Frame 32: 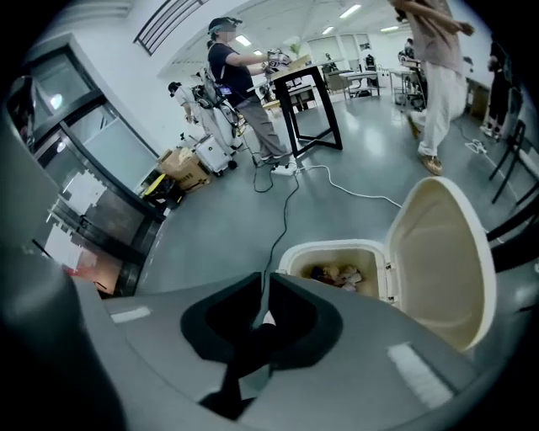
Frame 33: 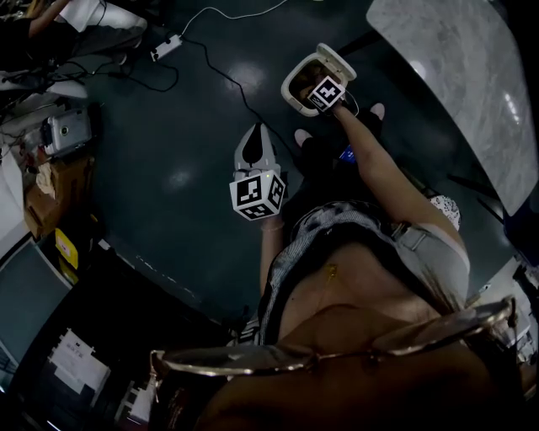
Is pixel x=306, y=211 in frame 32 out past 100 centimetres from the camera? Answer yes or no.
no
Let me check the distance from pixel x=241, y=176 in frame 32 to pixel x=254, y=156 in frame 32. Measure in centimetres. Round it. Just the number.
39
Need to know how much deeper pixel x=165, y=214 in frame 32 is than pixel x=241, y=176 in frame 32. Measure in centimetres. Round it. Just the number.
44
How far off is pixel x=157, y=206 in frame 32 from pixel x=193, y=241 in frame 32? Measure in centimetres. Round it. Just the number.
133
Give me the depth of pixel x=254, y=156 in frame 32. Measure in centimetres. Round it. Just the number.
162
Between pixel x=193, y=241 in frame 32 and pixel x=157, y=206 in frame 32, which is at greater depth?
pixel x=157, y=206 in frame 32
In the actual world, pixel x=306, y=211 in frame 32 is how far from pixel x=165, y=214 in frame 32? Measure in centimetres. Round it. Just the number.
231
